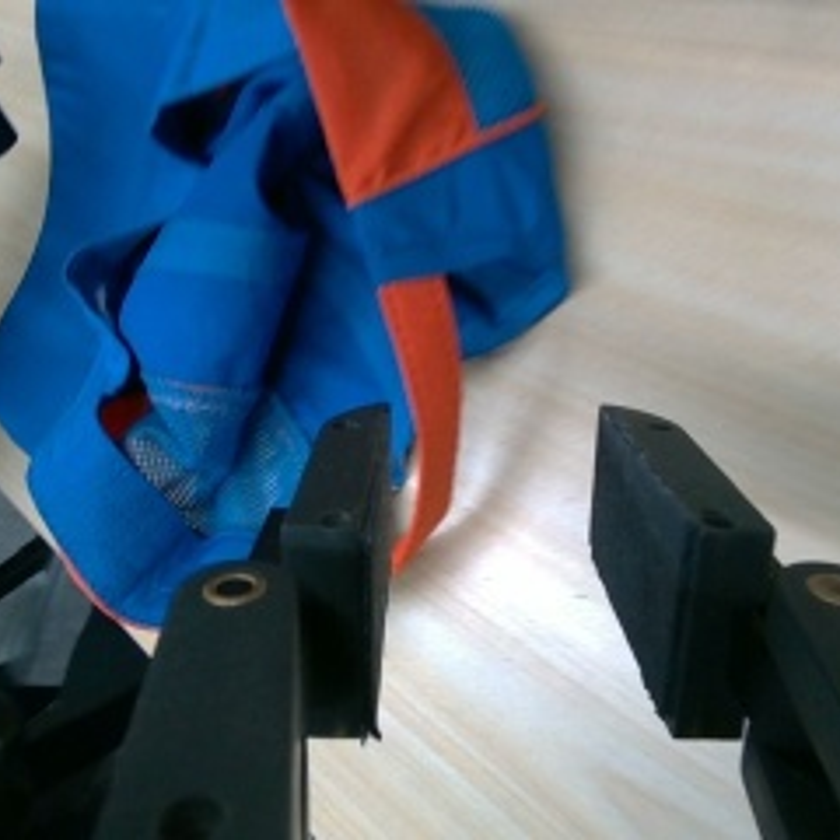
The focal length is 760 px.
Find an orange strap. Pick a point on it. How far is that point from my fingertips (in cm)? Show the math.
Where the fingertips would meet: pixel (489, 463), depth: about 11.2 cm
Orange strap: pixel (411, 299), depth: about 16.4 cm
Ahead = object depth - fingertip depth = 16.4 - 11.2 = 5.2 cm
Right of the fingertips: about -1.3 cm
Down from the fingertips: about -3.2 cm
Straight-line distance = sqrt(ahead^2 + right^2 + down^2) = sqrt(5.2^2 + (-1.3)^2 + (-3.2)^2) = 6.2 cm
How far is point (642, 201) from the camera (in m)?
0.17
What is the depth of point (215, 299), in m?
0.19
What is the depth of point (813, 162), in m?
0.15
